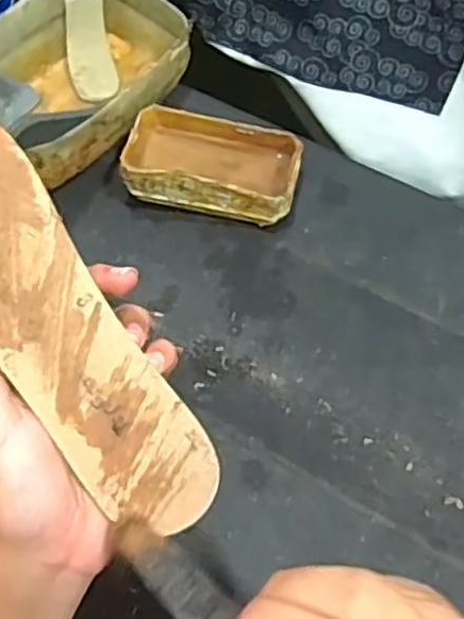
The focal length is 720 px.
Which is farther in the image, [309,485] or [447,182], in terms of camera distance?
[447,182]

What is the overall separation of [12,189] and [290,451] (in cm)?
27.5

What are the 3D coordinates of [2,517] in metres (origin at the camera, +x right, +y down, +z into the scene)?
(-0.088, 0.078, 0.278)

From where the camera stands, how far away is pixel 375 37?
62.1cm

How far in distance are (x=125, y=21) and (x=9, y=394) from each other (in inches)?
16.24

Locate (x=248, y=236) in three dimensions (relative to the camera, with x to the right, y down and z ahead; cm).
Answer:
(1.1, -5.7, 54.0)

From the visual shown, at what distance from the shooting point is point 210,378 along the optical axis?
518 mm

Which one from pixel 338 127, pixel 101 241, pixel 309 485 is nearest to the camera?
pixel 309 485

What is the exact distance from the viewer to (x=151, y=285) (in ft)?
1.83

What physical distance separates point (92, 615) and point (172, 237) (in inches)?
10.46

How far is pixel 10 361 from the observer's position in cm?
28.4

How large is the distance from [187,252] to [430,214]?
0.18 meters

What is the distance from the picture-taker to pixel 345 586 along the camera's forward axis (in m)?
0.20

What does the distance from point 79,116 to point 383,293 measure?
249 millimetres

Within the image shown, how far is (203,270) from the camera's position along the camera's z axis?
1.805 feet

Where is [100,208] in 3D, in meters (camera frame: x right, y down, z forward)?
(-0.107, -0.082, 0.568)

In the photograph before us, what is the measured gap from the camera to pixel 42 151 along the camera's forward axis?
47.6 cm

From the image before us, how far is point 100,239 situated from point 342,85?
0.860 feet

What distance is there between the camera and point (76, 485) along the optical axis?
29.5cm

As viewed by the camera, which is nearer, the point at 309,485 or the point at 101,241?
the point at 309,485

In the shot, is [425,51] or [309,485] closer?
[309,485]

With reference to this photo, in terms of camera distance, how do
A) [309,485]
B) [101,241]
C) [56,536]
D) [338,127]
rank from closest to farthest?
[56,536] → [309,485] → [101,241] → [338,127]

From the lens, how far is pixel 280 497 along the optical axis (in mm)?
460
